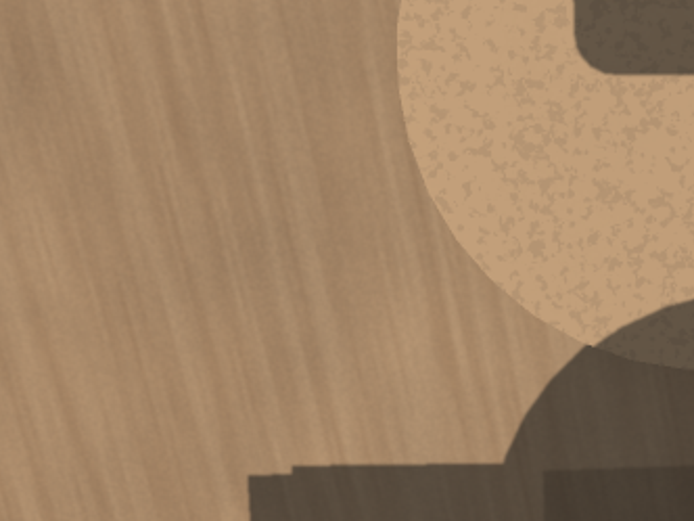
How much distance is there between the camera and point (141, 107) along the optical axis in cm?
17.5

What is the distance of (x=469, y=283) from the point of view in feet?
0.569

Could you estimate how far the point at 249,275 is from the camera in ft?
0.582

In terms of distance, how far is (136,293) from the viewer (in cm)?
18.0

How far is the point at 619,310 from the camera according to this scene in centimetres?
16.7

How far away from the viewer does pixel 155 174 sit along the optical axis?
17.6 centimetres

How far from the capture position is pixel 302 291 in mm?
177
